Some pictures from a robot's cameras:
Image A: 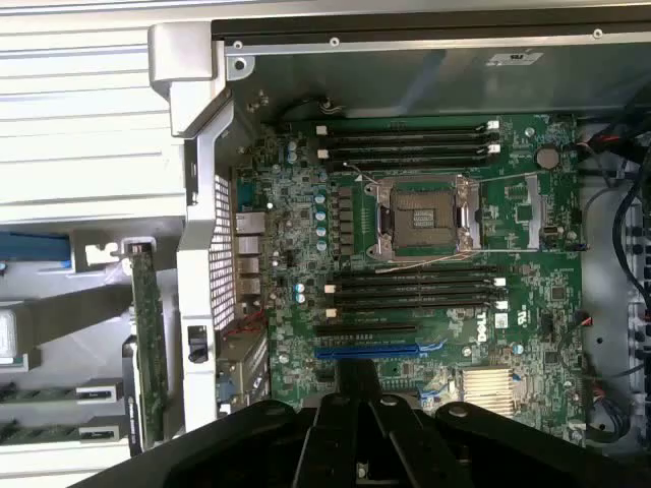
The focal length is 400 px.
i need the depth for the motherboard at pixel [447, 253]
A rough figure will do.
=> Approx. 0.36m.
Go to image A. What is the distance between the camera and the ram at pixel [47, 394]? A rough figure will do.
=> Approx. 0.37m.
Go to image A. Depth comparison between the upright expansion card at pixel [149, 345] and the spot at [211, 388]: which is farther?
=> The upright expansion card at pixel [149, 345].
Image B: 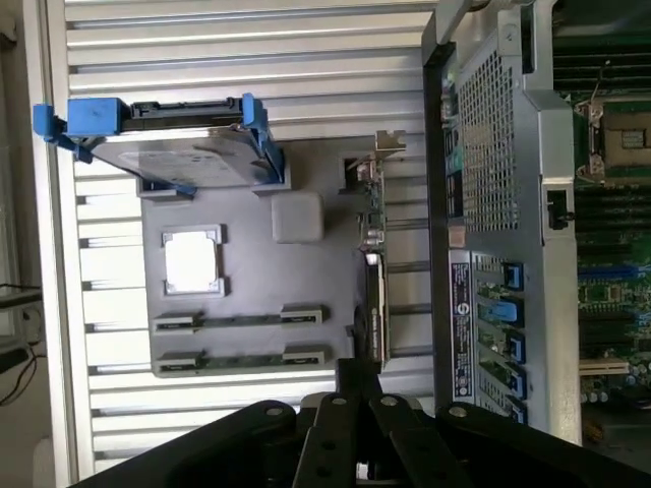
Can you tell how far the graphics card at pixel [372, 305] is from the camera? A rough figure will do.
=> Approx. 0.29m.
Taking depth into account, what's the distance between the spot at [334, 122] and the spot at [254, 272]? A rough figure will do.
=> Approx. 0.16m.
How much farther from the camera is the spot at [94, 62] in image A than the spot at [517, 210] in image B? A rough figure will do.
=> 0.15m.
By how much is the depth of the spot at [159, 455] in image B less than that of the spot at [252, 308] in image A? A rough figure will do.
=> 0.27m.
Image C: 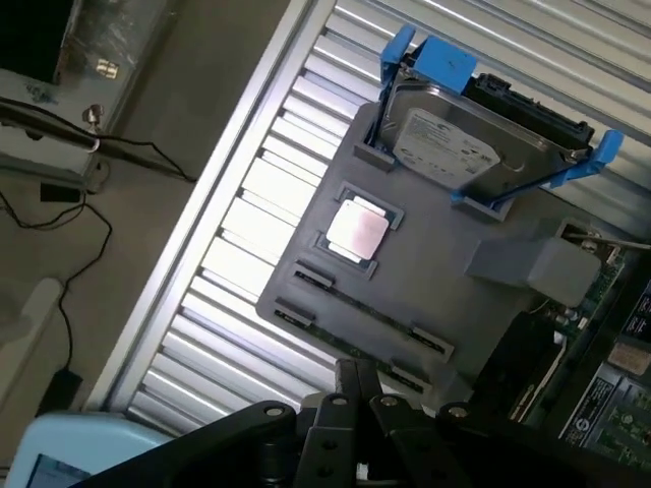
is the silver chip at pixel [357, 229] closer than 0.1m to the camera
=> No.
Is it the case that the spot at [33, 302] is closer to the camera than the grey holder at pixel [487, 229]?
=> No.
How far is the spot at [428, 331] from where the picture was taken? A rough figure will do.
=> Approx. 0.34m.
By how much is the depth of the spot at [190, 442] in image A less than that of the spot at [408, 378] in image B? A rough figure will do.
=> 0.28m.
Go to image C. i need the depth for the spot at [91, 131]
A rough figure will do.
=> Approx. 0.44m.
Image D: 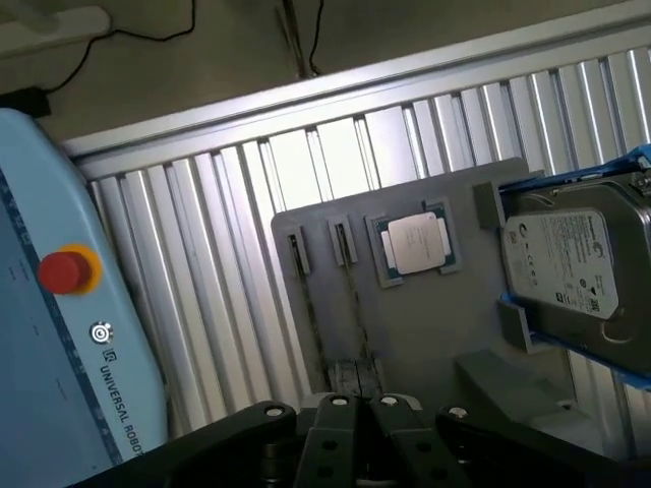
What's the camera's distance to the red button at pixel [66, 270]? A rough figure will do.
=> Approx. 0.27m.
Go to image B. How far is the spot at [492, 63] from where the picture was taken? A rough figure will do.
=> Approx. 0.25m.
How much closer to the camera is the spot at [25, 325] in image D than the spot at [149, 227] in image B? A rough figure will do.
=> 0.07m.
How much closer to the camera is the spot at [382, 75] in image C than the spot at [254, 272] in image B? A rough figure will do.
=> 0.16m.
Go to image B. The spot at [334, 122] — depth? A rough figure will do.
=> Approx. 0.37m.
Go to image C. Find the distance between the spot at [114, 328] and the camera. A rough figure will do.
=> Approx. 1.25m.
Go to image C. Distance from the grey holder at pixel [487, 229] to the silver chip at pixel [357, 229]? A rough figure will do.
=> Approx. 0.11m.
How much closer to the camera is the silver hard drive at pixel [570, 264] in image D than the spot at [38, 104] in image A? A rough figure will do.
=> 0.15m.
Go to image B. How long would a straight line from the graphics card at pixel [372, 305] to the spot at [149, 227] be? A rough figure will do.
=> Approx. 0.22m.
